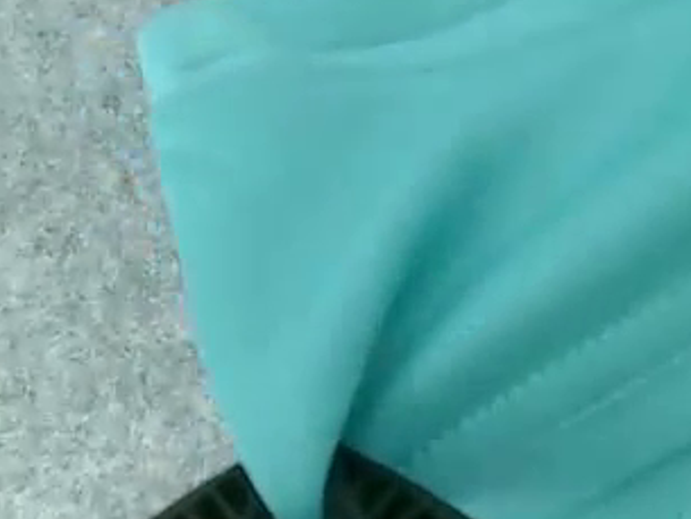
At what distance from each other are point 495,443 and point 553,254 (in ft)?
0.106

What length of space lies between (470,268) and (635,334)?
0.030 meters

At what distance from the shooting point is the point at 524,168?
6.17 inches

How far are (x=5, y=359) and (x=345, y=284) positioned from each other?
0.107 meters

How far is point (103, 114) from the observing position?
8.47 inches

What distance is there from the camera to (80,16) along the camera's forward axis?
213 mm

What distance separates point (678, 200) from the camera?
0.158 meters

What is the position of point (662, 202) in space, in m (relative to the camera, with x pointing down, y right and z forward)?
(-0.009, 0.049, 0.158)

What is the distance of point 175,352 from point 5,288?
0.129ft

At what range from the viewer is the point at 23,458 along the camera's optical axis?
228mm

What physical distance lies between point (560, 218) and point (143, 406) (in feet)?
0.355

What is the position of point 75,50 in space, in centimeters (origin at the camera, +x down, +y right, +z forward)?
(-4.3, -5.5, 21.4)

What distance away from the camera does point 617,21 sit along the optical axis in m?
0.158

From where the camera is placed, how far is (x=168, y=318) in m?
0.219

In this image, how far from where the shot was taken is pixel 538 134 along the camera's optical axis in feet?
0.512

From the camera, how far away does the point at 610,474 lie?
0.555 ft

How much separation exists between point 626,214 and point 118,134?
109mm

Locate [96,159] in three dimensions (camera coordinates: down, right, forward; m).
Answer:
(-0.021, -0.052, 0.217)
